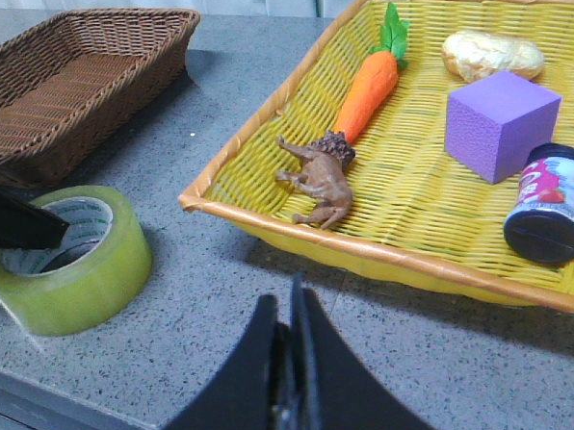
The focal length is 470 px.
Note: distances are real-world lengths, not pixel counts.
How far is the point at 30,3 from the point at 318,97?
76.8 centimetres

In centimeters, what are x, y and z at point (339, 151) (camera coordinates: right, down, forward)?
(4.5, -5.5, 41.0)

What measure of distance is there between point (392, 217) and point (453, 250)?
5.3 cm

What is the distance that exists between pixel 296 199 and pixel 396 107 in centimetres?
17.3

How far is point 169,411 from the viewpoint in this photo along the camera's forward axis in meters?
0.290

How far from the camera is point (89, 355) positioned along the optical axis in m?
0.326

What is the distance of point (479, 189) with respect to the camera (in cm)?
39.7

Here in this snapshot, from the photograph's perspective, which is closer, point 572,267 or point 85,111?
point 572,267

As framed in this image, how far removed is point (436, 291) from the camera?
1.022 ft

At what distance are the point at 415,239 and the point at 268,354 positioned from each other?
0.296 meters

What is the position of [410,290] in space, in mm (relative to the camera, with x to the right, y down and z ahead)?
(86, 52, 336)

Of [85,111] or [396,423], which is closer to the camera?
[396,423]

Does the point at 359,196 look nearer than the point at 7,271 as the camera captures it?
No

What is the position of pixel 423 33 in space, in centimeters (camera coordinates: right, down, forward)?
(15.7, -21.0, 54.6)

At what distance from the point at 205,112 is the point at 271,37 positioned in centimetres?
21.4

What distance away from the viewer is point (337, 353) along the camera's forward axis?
8.5cm

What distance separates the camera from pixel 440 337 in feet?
1.008

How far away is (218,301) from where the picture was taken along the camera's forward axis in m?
0.348

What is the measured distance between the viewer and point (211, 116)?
1.789 ft

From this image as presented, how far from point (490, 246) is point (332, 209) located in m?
0.117

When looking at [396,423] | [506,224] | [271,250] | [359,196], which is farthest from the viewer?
[359,196]

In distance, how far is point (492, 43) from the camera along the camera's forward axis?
46.1cm

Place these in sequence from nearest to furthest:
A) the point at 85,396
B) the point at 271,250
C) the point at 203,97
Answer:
the point at 85,396, the point at 271,250, the point at 203,97
